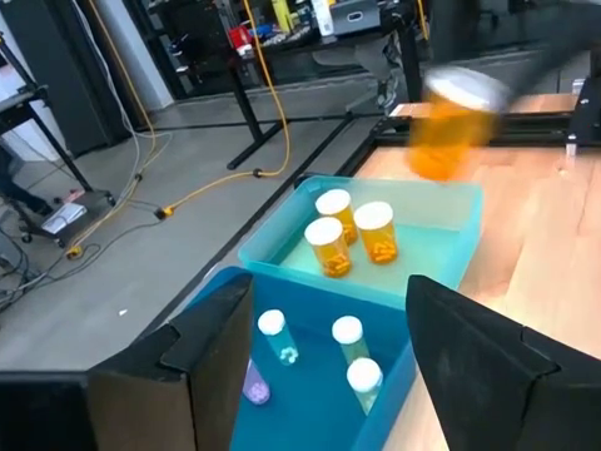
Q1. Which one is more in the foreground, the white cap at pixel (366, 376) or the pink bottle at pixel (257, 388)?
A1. The white cap.

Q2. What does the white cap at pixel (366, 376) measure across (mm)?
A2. 27 mm.

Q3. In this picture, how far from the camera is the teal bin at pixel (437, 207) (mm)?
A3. 510 mm.

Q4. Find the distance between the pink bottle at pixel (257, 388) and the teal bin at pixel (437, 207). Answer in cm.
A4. 31 cm.

